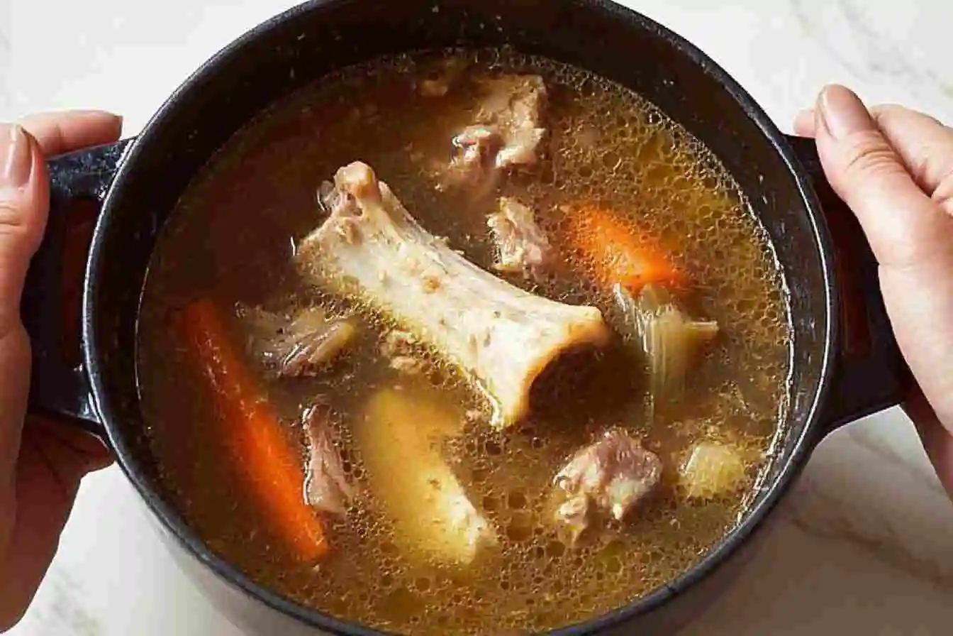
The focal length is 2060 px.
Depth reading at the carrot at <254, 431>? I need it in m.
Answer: approx. 0.686 metres
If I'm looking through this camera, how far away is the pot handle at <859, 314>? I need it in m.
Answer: approx. 0.680 metres
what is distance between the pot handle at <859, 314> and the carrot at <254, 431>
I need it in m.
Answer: approx. 0.204 metres
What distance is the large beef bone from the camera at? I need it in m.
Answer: approx. 0.695 metres
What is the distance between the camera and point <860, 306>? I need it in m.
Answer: approx. 0.679 metres
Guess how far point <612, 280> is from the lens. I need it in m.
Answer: approx. 0.710 metres
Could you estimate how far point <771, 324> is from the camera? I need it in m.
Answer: approx. 0.712 metres
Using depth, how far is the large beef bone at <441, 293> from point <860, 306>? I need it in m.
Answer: approx. 0.139 metres
